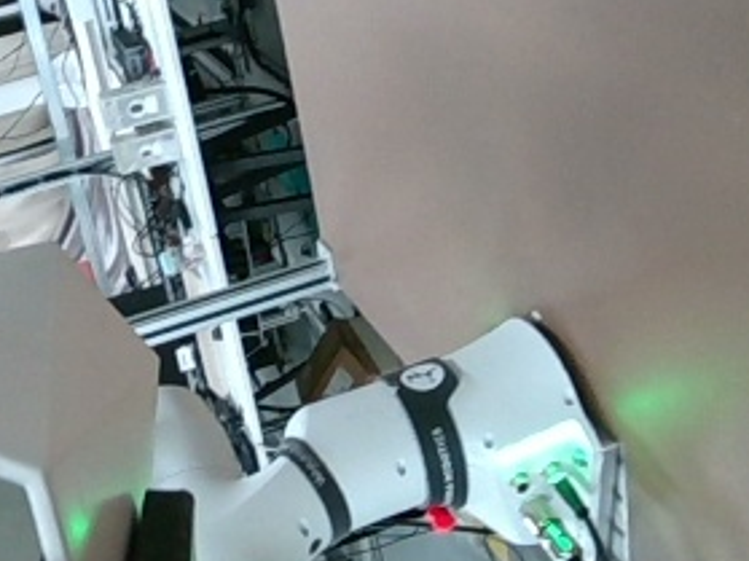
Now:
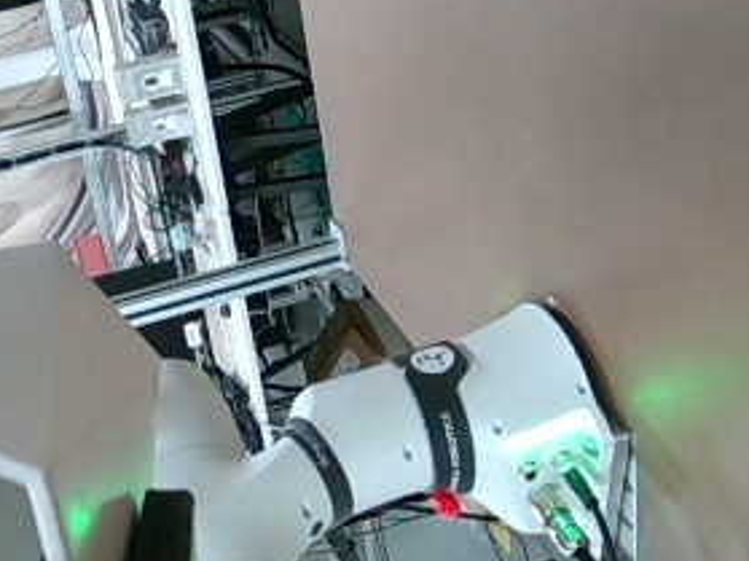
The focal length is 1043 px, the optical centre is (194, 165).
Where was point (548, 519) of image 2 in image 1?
[542, 530]
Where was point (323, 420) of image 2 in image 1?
[318, 439]
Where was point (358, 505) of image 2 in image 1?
[355, 522]
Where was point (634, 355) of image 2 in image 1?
[618, 366]
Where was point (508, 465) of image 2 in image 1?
[500, 478]
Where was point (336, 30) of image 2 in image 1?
[318, 55]
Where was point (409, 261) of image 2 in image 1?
[397, 280]
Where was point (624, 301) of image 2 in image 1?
[606, 314]
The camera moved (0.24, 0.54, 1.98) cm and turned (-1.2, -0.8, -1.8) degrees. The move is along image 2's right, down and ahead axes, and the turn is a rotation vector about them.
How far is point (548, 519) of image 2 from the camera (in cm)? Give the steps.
Match in image 1: (542, 530)
Lens distortion: small
With the camera's turn undone = (542, 530) rotated by (1.2, 0.8, 1.8) degrees = (544, 518)
Shift in x = 544 - 548 = -4 px, too small to triangulate
Depth ≈ 87.7 cm
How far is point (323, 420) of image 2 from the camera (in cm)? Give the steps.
Match in image 1: (318, 439)
Lens distortion: small
With the camera's turn undone = (318, 439) rotated by (1.2, 0.8, 1.8) degrees = (324, 420)
Shift in x = 324 - 323 = 1 px, too small to triangulate
Depth ≈ 90.1 cm
